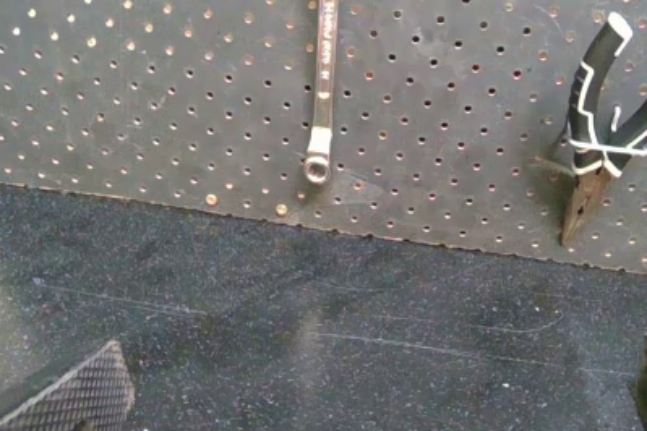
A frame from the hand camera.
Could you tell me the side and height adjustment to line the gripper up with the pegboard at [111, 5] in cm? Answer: 17.9 centimetres to the left / 2.3 centimetres up
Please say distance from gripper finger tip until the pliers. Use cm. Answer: approximately 25.8 centimetres
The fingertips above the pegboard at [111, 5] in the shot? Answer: no
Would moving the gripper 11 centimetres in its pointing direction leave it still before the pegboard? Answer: yes
